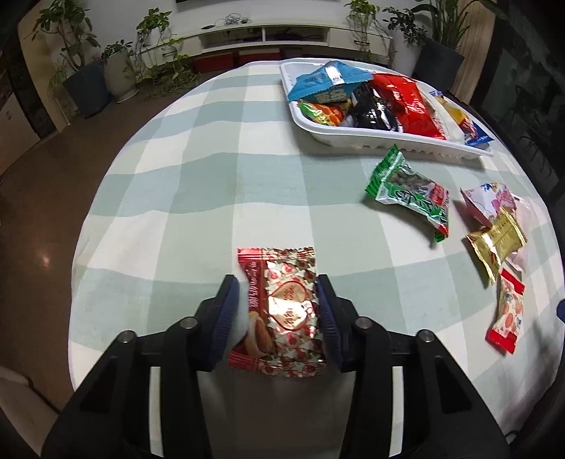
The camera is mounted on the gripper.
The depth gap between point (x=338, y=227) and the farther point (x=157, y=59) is 97.2 centimetres.
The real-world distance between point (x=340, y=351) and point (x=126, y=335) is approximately 8.2 centimetres.
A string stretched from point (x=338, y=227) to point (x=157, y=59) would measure 194.9 centimetres.
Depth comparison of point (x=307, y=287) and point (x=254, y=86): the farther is point (x=254, y=86).
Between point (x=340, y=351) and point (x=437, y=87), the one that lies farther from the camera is point (x=437, y=87).
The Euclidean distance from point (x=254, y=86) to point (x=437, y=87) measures 223.2 centimetres.
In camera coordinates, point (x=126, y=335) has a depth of 6.2 centimetres.
